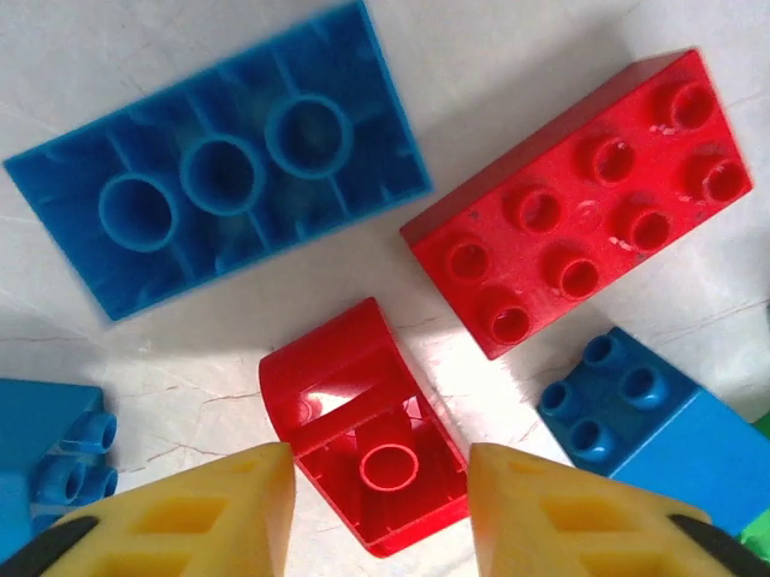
Sorting by position in the frame with the highest in the image listed first, which of the small blue brick located at (632, 420) or the red lego located at (640, 161) comes first?
Answer: the red lego
Would turning the camera to the left make the red lego located at (640, 161) drift toward the edge of the frame?
Answer: yes
